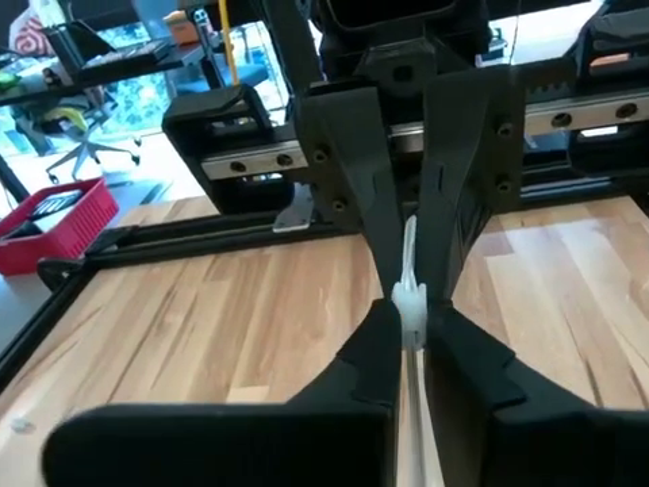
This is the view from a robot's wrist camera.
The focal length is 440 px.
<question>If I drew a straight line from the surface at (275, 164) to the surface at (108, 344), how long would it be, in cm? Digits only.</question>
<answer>43.2</answer>
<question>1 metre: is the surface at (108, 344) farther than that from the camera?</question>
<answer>No.</answer>
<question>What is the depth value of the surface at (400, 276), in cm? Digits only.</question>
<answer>12.2</answer>
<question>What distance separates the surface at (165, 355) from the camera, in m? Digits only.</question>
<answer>0.483</answer>
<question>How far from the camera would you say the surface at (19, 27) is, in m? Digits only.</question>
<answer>2.763</answer>
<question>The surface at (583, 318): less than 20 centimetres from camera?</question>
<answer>No.</answer>
